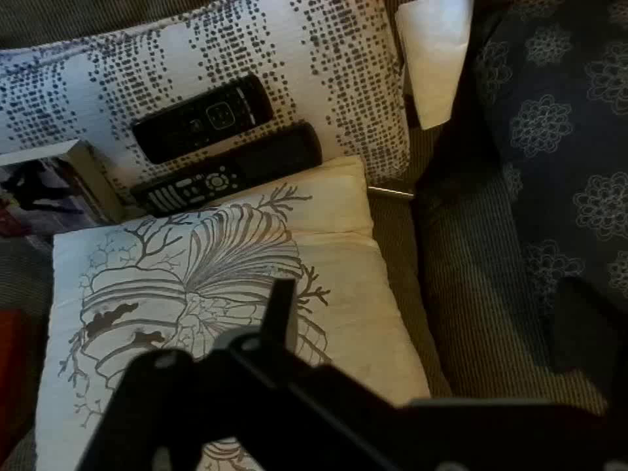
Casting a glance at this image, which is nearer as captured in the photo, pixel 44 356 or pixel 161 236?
pixel 161 236

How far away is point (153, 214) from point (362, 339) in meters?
0.31

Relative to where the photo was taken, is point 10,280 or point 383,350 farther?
point 10,280

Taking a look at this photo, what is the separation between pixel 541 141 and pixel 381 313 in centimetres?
28.7

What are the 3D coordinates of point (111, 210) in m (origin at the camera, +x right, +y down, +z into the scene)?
(-0.248, -0.030, 0.604)

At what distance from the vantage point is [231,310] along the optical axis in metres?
0.50

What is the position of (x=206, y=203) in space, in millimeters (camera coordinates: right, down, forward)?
(-133, -40, 606)

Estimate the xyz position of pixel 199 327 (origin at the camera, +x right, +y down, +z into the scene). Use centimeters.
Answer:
(-11.6, 9.4, 49.4)

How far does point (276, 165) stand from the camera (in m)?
0.58

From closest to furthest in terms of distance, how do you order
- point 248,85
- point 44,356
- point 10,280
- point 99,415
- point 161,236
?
point 99,415 → point 248,85 → point 161,236 → point 44,356 → point 10,280

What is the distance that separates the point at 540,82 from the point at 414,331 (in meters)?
0.36

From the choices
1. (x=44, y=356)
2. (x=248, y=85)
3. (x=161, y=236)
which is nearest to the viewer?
(x=248, y=85)

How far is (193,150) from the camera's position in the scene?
55.9 centimetres

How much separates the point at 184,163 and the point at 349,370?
308 millimetres

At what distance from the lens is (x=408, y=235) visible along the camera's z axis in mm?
768

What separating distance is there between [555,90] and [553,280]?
0.23 m

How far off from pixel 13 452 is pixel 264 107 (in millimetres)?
490

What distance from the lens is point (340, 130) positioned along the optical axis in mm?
576

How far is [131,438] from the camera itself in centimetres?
8.7

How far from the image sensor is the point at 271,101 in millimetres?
547

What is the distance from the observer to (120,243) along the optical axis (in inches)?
23.06

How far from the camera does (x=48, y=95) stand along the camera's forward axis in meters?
0.56

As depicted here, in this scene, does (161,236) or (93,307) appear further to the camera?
(161,236)
